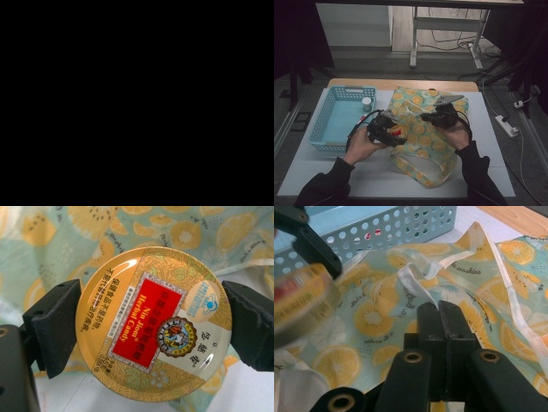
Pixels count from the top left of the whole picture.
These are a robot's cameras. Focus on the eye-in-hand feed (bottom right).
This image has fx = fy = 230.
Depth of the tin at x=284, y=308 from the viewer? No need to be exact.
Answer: 0.13 m
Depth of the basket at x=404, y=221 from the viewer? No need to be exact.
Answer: 0.31 m
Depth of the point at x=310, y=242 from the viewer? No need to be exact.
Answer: 0.17 m
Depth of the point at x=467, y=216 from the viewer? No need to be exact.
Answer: 0.41 m
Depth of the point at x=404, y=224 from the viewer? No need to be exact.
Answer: 0.31 m
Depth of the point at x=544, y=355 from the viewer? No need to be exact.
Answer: 0.22 m
